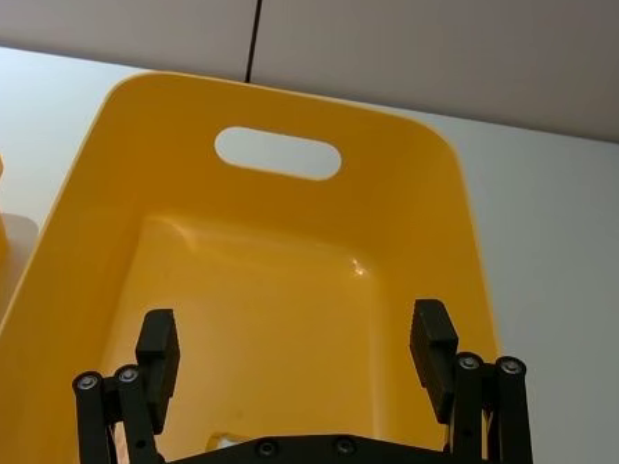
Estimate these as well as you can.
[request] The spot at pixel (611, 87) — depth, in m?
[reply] About 0.521 metres.
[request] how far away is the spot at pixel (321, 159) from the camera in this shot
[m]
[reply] About 0.472 metres.
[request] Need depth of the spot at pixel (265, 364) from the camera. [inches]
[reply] About 12.8 inches.
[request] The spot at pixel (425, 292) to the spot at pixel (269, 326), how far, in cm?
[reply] About 9.8 centimetres.
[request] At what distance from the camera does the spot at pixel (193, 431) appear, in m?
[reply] About 0.289 metres.
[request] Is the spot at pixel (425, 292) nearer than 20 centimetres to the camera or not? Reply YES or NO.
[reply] NO.
